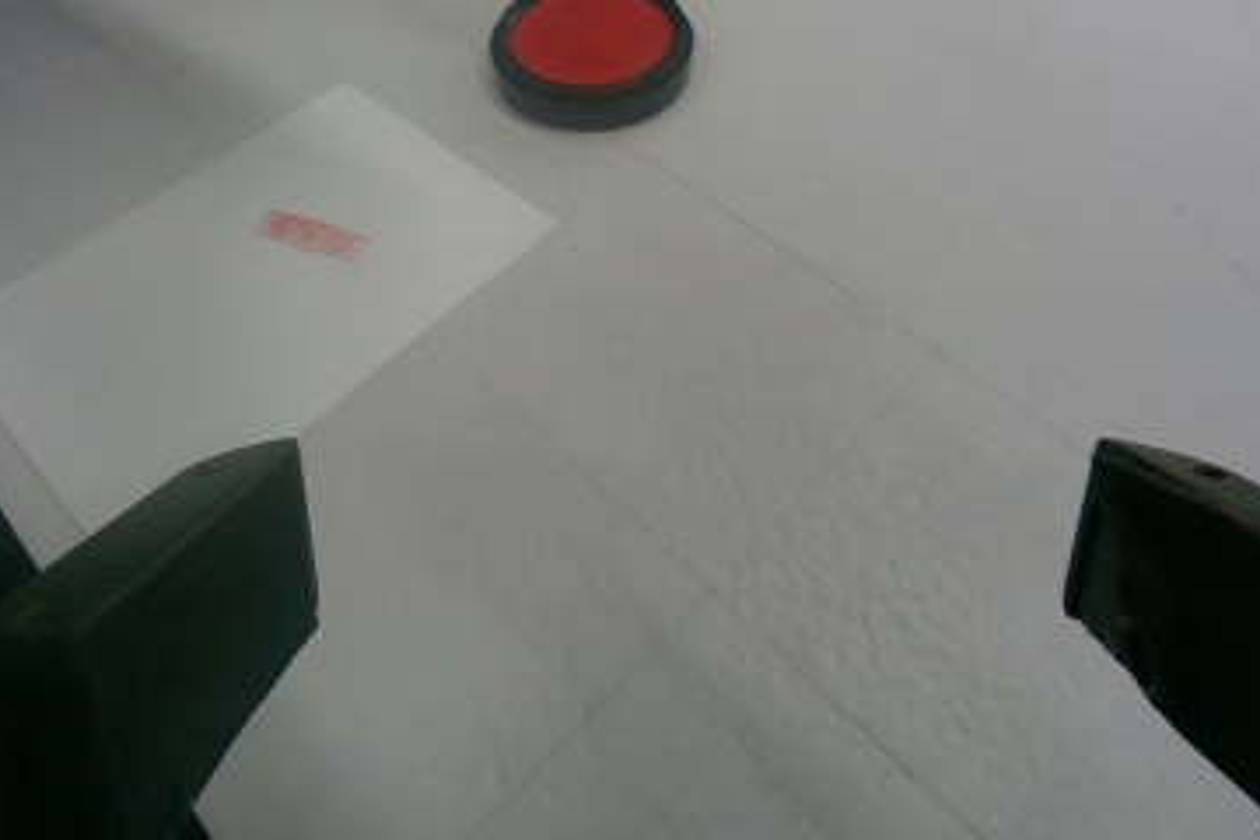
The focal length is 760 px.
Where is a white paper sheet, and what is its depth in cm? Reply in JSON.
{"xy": [183, 341], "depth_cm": 21.2}
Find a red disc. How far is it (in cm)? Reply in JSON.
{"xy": [586, 43], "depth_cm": 25.6}
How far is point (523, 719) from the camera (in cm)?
16.2
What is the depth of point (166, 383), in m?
0.21
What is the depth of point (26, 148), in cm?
25.2
